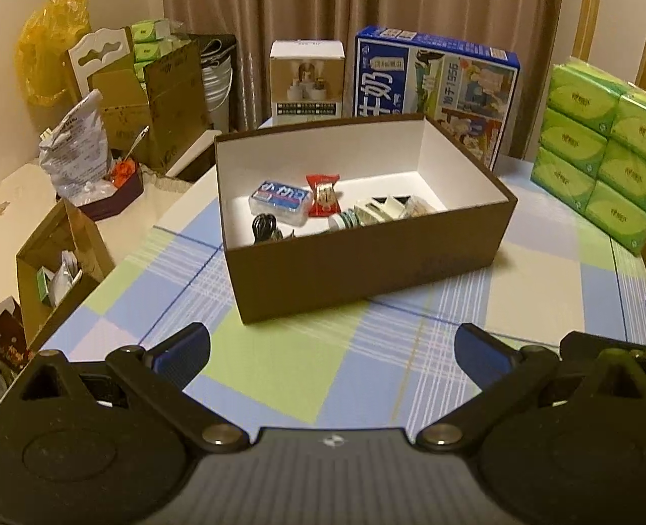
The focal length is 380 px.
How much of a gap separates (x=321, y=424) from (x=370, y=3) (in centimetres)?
150.4

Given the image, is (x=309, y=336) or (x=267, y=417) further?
(x=309, y=336)

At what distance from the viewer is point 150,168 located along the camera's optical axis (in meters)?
1.209

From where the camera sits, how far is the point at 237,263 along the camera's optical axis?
0.354m

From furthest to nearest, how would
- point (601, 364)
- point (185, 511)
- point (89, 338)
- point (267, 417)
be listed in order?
point (89, 338) → point (267, 417) → point (601, 364) → point (185, 511)

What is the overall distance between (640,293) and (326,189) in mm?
533

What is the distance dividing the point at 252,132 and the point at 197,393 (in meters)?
0.361

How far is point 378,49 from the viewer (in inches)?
21.63

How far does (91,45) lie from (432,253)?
1478 millimetres

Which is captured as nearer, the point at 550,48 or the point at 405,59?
the point at 405,59

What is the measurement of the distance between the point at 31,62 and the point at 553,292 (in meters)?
1.751

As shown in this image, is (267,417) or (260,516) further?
(267,417)

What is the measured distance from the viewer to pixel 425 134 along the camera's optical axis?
58.4 centimetres

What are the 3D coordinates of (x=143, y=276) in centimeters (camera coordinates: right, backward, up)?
(-24.4, -47.2, -2.2)

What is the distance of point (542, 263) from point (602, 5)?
764 mm

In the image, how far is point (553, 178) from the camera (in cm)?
58.7

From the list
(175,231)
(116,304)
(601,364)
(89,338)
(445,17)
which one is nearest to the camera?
(601,364)

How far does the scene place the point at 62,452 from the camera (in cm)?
4.8

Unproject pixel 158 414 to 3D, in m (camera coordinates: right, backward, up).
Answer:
(-0.034, -0.069, -0.032)

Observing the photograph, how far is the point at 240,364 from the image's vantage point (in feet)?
1.272

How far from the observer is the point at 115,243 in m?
0.916

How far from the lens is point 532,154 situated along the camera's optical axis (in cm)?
138.4

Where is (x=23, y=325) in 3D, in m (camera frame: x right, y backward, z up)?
(-0.595, -0.566, -0.138)
